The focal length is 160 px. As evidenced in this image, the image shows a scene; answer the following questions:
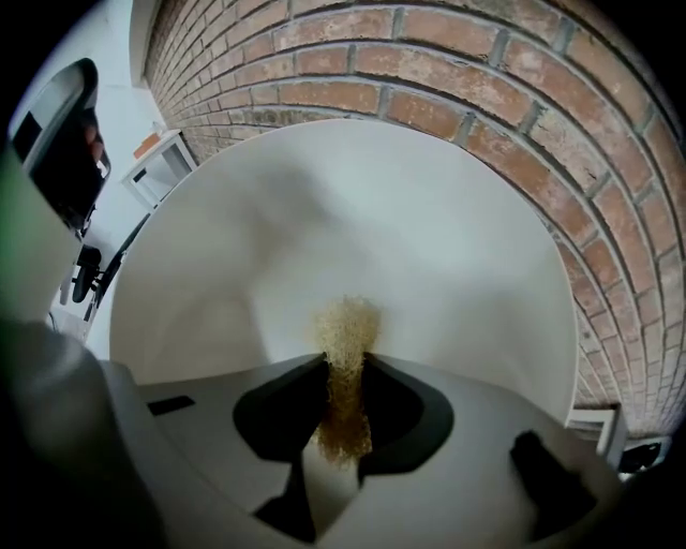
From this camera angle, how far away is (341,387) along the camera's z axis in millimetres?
96

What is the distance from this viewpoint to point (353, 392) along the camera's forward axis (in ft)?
0.31

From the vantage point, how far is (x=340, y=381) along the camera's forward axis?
0.10 meters

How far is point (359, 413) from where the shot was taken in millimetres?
92

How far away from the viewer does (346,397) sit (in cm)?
9.4

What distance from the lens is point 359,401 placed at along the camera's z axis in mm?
94
